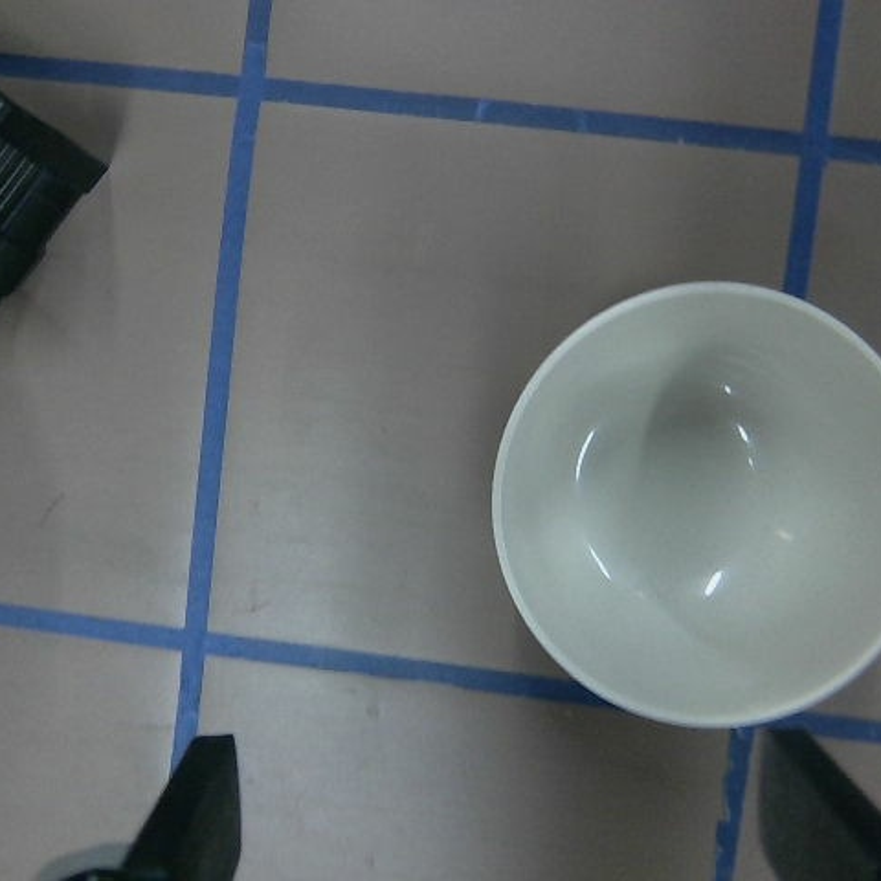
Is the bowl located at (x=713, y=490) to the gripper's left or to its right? The answer is right.
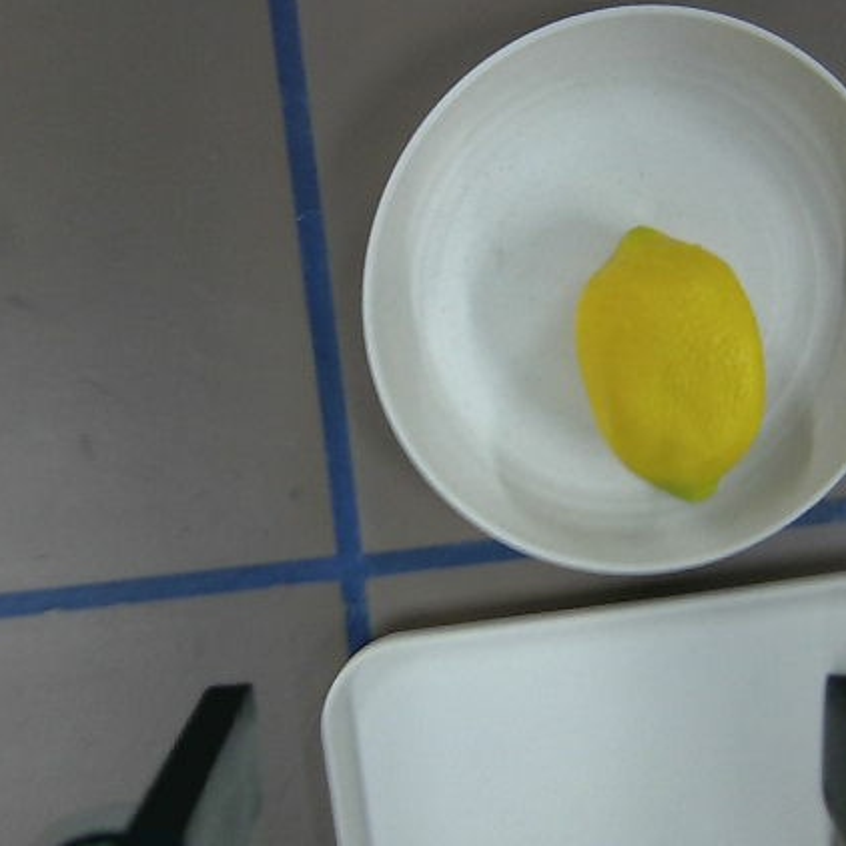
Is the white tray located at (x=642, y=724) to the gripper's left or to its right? The answer is right.
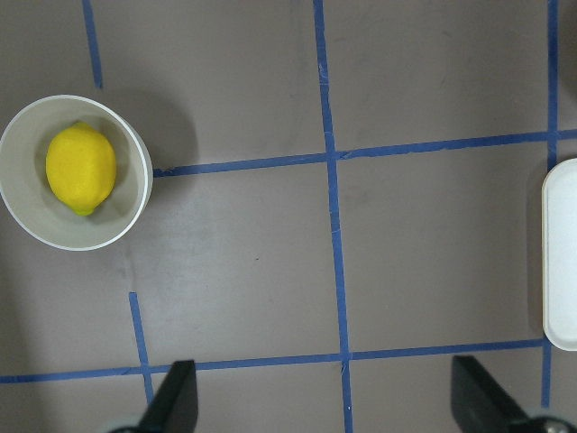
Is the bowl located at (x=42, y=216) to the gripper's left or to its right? The answer is left.
